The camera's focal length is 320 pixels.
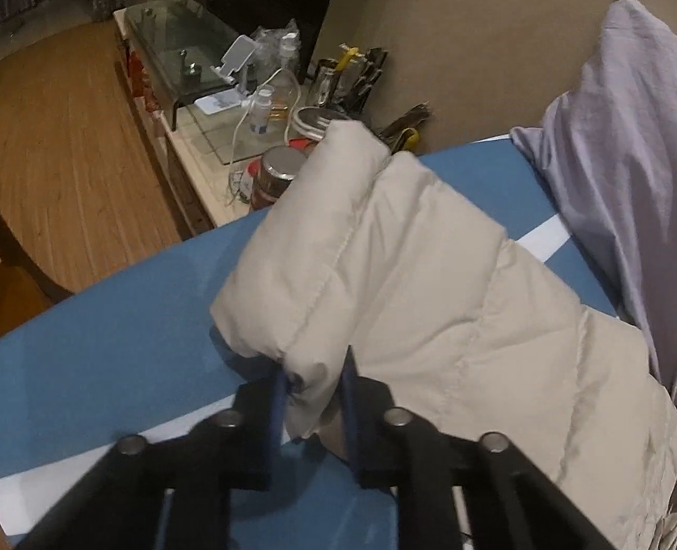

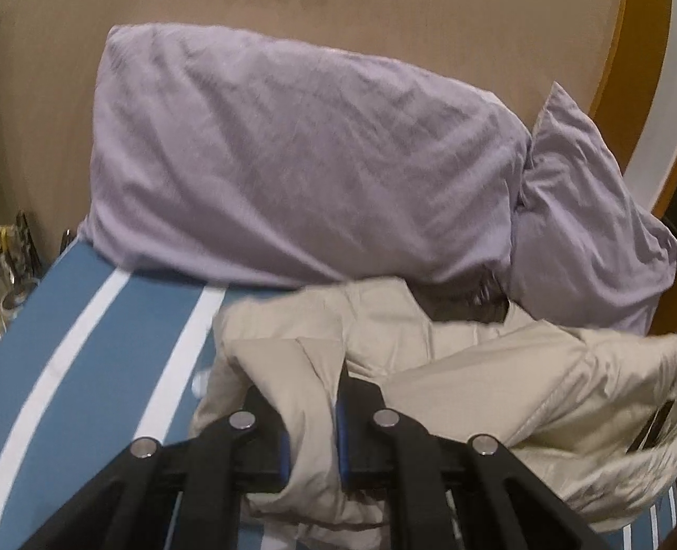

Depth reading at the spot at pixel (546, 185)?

15.7in

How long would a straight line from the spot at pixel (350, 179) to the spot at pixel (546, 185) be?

12.0in

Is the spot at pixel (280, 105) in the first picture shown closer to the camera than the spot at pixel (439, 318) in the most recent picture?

No

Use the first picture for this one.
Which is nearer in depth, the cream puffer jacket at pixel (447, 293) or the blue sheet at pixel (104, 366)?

The blue sheet

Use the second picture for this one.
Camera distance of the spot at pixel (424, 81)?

13.0in

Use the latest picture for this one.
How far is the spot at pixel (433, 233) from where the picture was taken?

15.6in

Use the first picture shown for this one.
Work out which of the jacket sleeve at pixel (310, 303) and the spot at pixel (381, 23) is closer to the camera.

The jacket sleeve at pixel (310, 303)

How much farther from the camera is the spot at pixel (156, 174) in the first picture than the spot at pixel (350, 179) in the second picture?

25.5in

